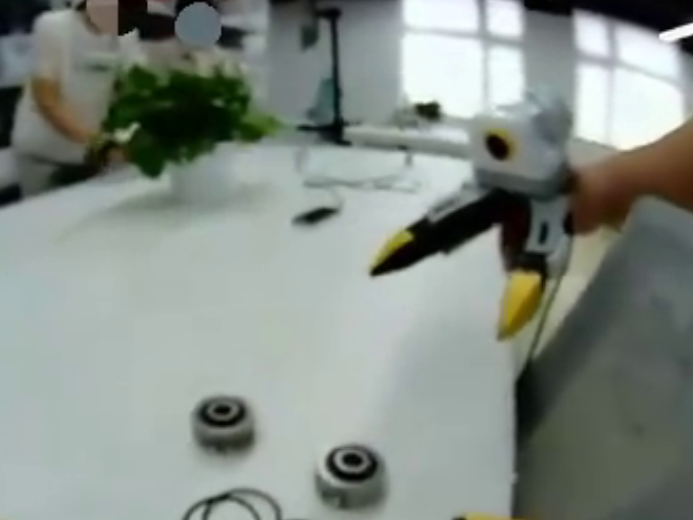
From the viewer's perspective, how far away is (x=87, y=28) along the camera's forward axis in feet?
4.010

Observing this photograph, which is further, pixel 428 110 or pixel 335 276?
pixel 428 110

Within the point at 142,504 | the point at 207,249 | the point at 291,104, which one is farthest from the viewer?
the point at 291,104

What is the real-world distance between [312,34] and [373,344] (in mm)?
2219

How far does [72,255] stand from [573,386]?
67.0cm

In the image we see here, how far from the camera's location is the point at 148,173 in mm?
839

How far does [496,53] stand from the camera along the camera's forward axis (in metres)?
4.385

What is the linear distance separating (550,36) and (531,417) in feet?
16.788

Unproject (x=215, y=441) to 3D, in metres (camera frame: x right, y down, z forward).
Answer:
(-0.078, 0.112, 0.253)

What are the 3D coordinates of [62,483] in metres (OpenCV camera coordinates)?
(-0.169, 0.136, 0.208)

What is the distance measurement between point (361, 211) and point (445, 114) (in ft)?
13.701

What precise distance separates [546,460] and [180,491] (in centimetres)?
27.1

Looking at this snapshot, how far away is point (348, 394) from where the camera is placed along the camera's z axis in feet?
1.088

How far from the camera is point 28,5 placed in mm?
1787

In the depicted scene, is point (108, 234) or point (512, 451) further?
point (108, 234)

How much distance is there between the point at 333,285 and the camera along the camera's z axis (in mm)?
526

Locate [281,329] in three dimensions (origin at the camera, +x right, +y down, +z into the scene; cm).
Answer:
(-6.1, 6.6, 41.7)

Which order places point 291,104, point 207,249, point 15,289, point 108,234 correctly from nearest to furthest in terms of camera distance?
point 15,289 < point 207,249 < point 108,234 < point 291,104

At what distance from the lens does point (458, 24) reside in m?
4.403

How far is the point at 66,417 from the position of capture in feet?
0.866

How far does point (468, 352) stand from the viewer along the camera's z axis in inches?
15.86

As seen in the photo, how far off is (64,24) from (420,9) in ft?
13.977

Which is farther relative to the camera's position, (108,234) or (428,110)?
(428,110)
